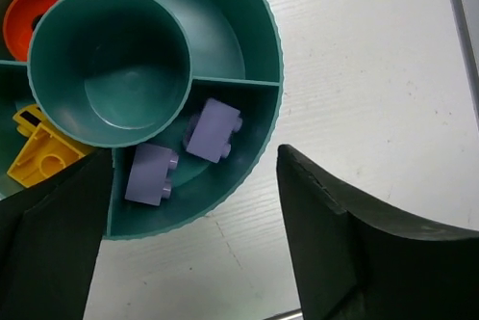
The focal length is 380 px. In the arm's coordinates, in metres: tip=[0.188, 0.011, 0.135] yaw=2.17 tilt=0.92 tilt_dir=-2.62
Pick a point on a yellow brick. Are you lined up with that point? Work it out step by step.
Yellow brick: pixel (43, 161)
Where the gripper would land if lowered straight down: (187, 145)
Error right in the image ~ -0.072 m
Error up in the image ~ -0.006 m
Image right, in the arm's axes = (cos(yaw), sin(yaw)) = (cos(2.17), sin(2.17)) = (-0.564, 0.826)
Image up, in the arm's axes = (-sin(yaw), cos(yaw)) = (-0.826, -0.564)
Move = error right * image right + error up * image up = -0.072 * (-0.564, 0.826) + (-0.006) * (-0.826, -0.564) = (0.046, -0.056) m
Goal = tip + move = (0.188, 0.011) + (0.046, -0.056) = (0.234, -0.045) m
Length of the move = sqrt(0.046**2 + (-0.056)**2) = 0.072 m
Lined up (within 0.02 m)? 0.072 >= 0.02, so no
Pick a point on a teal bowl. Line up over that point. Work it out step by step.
Teal bowl: pixel (275, 55)
Where the gripper would land if lowered straight down: (187, 145)
Error right in the image ~ 0.041 m
Error up in the image ~ 0.044 m
Image right, in the arm's axes = (cos(yaw), sin(yaw)) = (cos(2.17), sin(2.17)) = (-0.564, 0.826)
Image up, in the arm's axes = (-sin(yaw), cos(yaw)) = (-0.826, -0.564)
Move = error right * image right + error up * image up = 0.041 * (-0.564, 0.826) + 0.044 * (-0.826, -0.564) = (-0.059, 0.009) m
Goal = tip + move = (0.188, 0.011) + (-0.059, 0.009) = (0.129, 0.020) m
Length of the move = sqrt((-0.059)**2 + 0.009**2) = 0.060 m
Already lined up (within 0.02 m)? 0.060 >= 0.02, so no
